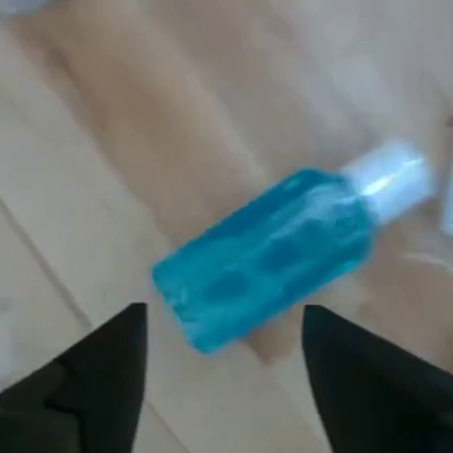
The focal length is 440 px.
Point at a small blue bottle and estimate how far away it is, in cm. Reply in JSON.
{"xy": [290, 242], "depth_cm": 13.7}
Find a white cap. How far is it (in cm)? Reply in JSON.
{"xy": [391, 176], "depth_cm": 14.6}
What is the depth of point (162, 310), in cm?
16.5
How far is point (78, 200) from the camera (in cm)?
16.8
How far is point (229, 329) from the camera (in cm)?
14.5
